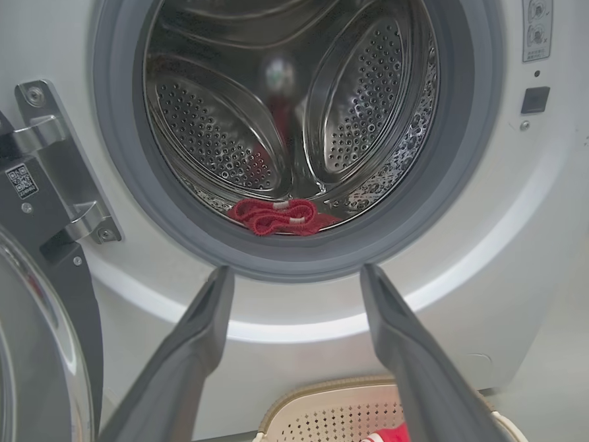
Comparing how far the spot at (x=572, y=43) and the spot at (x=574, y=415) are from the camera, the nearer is the spot at (x=572, y=43).
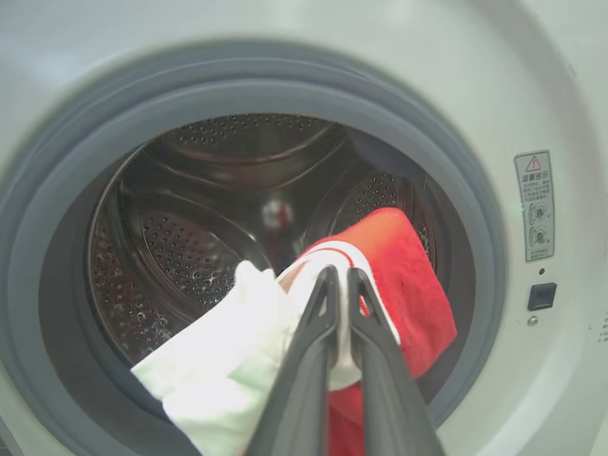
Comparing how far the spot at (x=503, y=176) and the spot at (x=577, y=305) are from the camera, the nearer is the spot at (x=503, y=176).
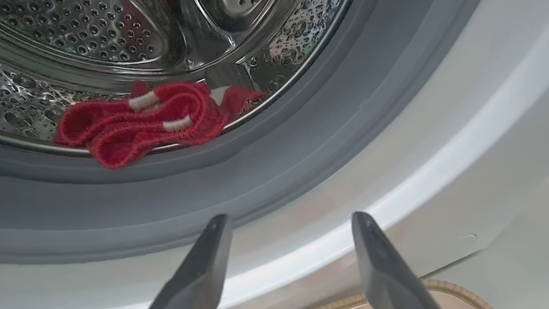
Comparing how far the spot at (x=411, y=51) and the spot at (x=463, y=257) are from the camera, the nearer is the spot at (x=411, y=51).
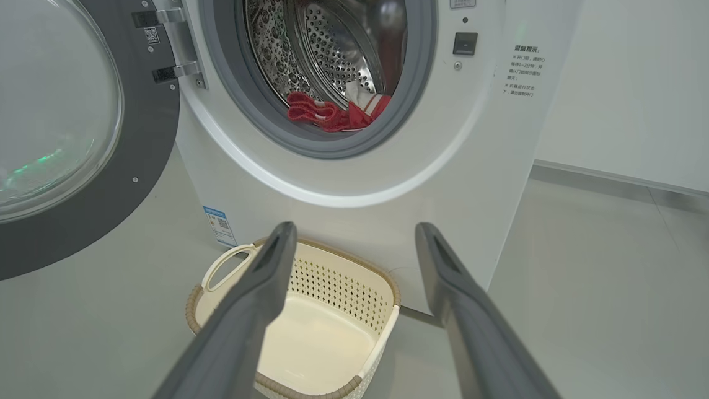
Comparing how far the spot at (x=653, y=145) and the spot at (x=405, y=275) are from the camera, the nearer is the spot at (x=405, y=275).
